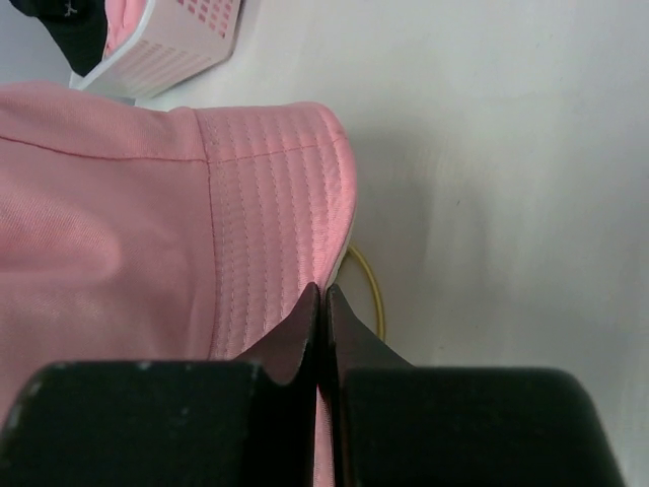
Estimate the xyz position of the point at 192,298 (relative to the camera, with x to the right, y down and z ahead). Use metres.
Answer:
(-0.060, 0.023, 0.174)

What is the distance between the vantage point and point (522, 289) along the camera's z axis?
0.603ft

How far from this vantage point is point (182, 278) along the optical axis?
0.565ft

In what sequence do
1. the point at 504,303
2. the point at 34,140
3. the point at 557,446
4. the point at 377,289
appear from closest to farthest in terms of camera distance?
the point at 557,446
the point at 34,140
the point at 504,303
the point at 377,289

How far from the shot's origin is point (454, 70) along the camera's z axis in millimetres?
233

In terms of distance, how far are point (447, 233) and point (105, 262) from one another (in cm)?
16.6

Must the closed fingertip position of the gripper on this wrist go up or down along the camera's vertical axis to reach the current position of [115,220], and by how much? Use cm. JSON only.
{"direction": "up", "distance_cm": 2.7}

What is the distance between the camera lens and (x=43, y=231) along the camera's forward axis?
0.150 m

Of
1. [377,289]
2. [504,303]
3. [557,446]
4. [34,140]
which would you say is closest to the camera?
[557,446]

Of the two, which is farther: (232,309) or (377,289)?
(377,289)

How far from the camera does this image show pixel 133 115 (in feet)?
0.558

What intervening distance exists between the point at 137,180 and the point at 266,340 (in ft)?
0.374

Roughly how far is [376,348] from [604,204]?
0.138 meters

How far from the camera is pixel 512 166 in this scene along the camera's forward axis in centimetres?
19.8

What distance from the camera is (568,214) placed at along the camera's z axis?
0.577 ft

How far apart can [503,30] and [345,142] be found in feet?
0.406

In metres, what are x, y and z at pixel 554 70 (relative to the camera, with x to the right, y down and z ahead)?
(0.110, -0.086, 0.192)

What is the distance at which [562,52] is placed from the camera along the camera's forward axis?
0.191 metres

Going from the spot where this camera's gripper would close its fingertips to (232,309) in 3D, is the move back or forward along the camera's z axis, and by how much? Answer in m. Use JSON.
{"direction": "forward", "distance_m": 0.023}

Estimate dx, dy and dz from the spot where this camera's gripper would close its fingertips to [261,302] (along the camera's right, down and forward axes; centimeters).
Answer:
(-2.8, 0.7, 2.1)

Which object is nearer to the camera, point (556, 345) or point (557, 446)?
point (557, 446)

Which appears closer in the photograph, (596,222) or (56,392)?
(56,392)

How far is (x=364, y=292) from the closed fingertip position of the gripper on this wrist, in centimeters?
10.3

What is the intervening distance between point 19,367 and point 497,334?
19.7 cm

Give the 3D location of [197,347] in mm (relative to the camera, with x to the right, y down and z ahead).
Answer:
(-58, 44, 173)

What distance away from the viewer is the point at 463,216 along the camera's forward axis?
212 mm

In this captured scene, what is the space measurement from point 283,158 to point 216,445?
0.152 meters
